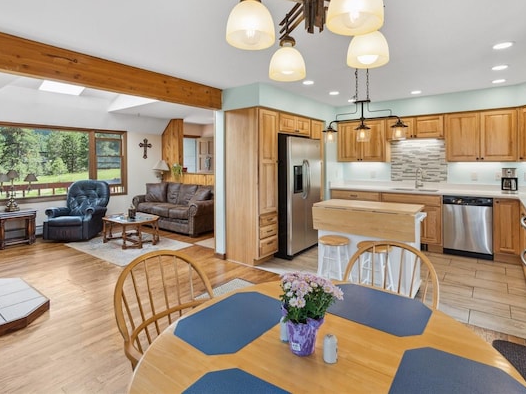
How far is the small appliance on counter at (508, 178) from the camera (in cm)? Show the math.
Edge pixels: (509, 167), (509, 192)
True span ~ 36.7 cm
Apparent span = 192 - 167 = 25 px
Focal length ~ 310 px
Depth = focal length * true span / apparent span = 310 * 36.7 / 25 = 455.1 cm
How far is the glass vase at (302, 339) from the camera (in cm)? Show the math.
Edge pixels: (308, 319), (308, 356)
True span ~ 12.5 cm
Apparent span = 356 - 319 = 37 px
Depth = focal length * true span / apparent span = 310 * 12.5 / 37 = 104.7 cm
